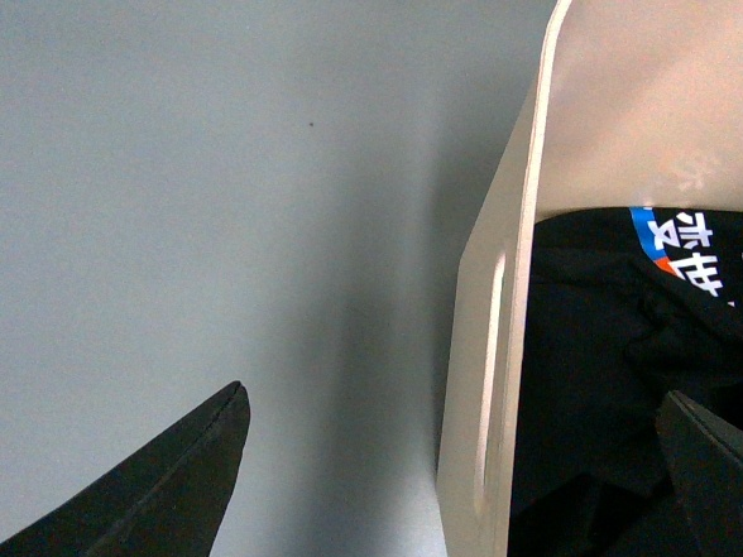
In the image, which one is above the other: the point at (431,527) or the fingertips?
The fingertips.
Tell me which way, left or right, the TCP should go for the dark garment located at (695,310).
Right.
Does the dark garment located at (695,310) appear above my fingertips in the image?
Yes.
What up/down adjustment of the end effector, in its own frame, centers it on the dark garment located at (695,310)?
6.6 centimeters down.
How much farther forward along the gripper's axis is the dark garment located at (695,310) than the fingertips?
Roughly 15.2 centimeters.
